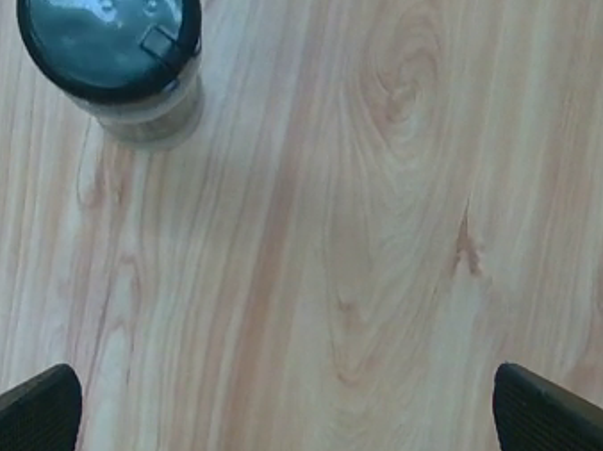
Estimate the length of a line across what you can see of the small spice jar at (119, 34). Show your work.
Real size ≈ 3.9 cm
Edges: (22, 36), (200, 33)
Size in pixels = √((200 - 22)² + (36 - 33)²) = 178 px
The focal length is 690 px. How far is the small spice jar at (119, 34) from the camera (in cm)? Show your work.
Distance = focal length × real size / size in pixels = 690 × 3.9 / 178 = 15.1 cm
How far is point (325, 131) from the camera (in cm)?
26.4
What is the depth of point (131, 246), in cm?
26.0
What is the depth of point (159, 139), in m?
0.243
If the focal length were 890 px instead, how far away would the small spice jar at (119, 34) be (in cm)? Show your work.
Distance = focal length × real size / size in pixels = 890 × 3.9 / 178 = 19.5 cm
